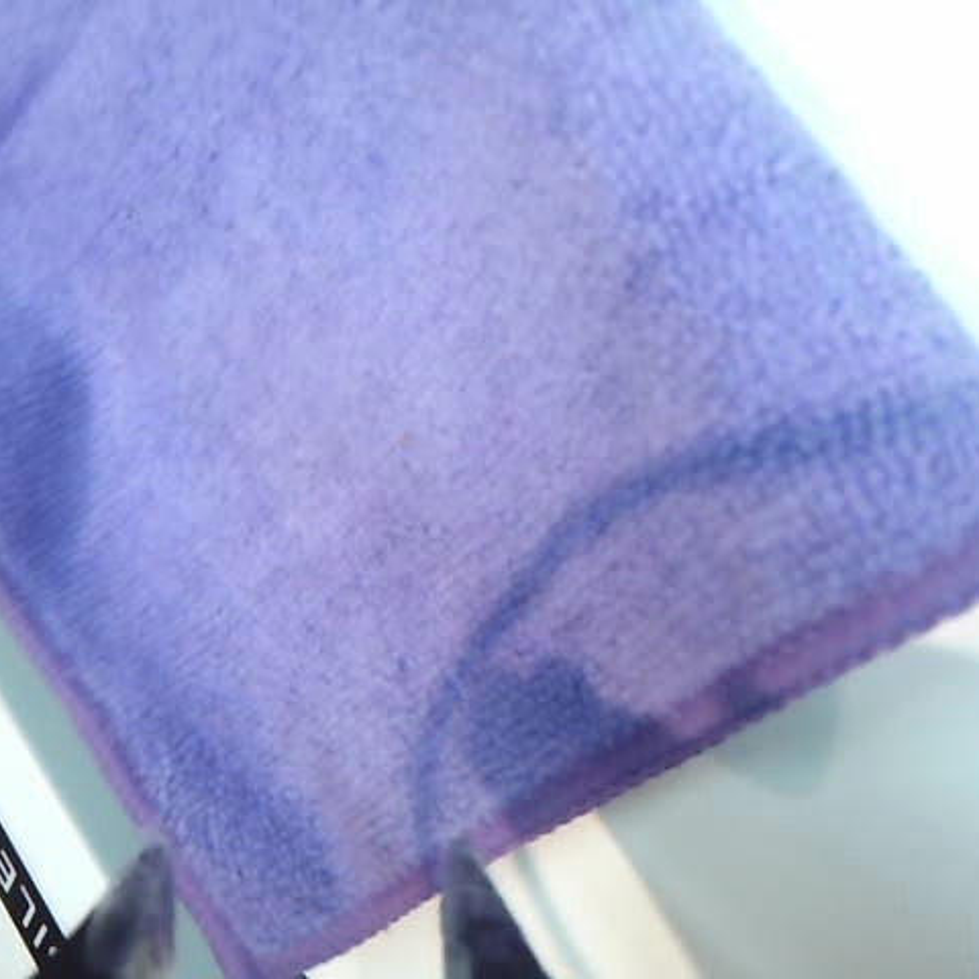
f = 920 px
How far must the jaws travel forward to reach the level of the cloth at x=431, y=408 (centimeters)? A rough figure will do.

About 6 cm

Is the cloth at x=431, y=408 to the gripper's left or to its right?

Right

